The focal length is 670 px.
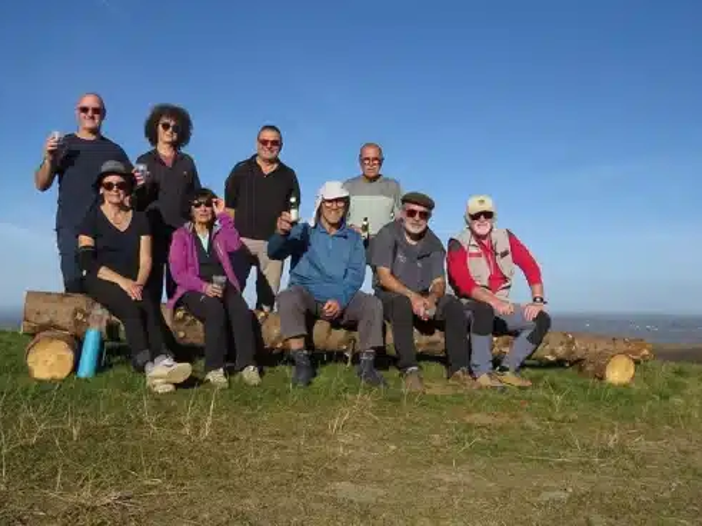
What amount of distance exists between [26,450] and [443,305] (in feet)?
16.8

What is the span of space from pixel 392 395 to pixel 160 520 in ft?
12.3

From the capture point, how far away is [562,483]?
14.9ft

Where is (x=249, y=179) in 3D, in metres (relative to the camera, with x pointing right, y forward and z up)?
(-1.39, 9.06, 1.15)

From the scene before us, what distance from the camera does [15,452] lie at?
14.7ft

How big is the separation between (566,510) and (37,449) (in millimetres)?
3522

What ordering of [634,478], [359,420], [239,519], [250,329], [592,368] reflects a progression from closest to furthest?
[239,519] < [634,478] < [359,420] < [250,329] < [592,368]

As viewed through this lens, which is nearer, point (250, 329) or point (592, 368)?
point (250, 329)

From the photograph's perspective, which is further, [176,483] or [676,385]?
[676,385]

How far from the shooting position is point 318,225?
8343 millimetres

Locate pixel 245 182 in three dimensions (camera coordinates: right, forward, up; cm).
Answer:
(-145, 905, 111)

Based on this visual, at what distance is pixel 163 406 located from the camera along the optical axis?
607 cm

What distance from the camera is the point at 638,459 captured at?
17.2ft

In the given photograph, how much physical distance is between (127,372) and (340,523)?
475 centimetres

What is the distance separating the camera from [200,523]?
3542mm

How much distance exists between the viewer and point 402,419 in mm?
6066

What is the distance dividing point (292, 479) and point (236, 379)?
128 inches

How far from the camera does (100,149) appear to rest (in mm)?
8368

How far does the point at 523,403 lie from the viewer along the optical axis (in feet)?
22.9

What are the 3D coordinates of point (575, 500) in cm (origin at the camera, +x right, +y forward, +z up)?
(137, 420, -146)

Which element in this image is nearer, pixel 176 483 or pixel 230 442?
pixel 176 483

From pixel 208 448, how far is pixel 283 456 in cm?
57

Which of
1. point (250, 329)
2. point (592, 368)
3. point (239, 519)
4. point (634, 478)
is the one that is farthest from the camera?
point (592, 368)
